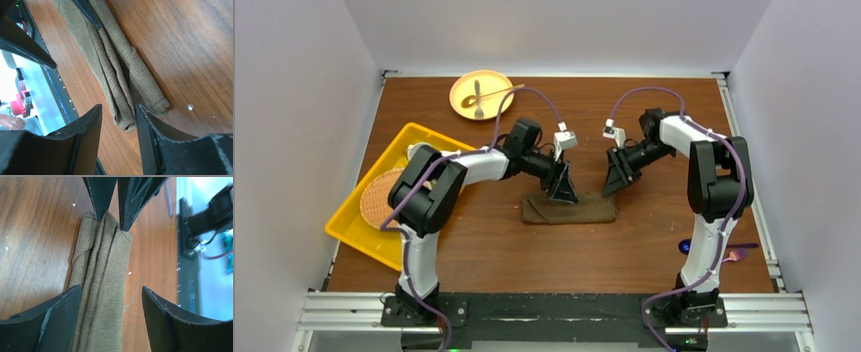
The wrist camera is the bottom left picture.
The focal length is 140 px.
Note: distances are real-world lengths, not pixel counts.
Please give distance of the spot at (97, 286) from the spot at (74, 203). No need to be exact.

5 in

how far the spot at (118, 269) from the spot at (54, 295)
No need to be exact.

4 in

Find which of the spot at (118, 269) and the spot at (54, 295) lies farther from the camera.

The spot at (118, 269)

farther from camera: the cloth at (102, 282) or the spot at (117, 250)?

The spot at (117, 250)

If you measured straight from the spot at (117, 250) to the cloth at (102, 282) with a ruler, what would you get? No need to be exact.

2 in

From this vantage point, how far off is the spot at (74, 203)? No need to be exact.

8 in

